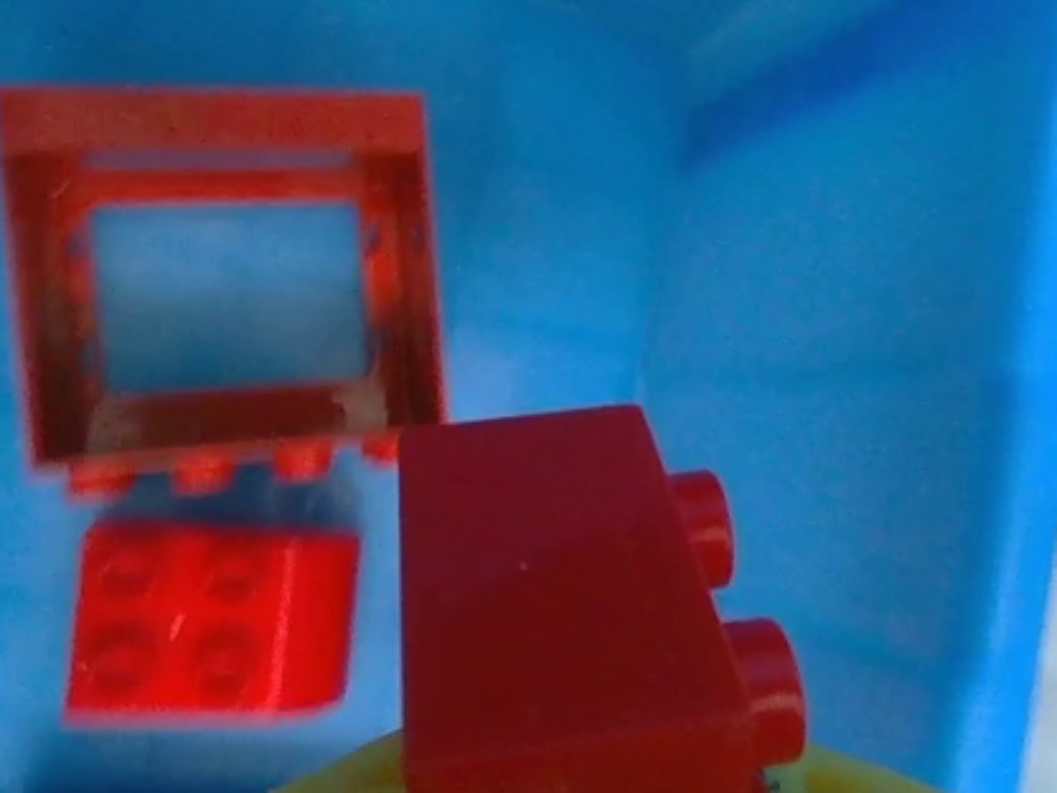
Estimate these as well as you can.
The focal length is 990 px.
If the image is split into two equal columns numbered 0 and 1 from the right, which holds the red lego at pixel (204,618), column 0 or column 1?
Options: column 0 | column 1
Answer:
column 1
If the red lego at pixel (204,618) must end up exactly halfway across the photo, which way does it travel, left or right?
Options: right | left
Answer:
right
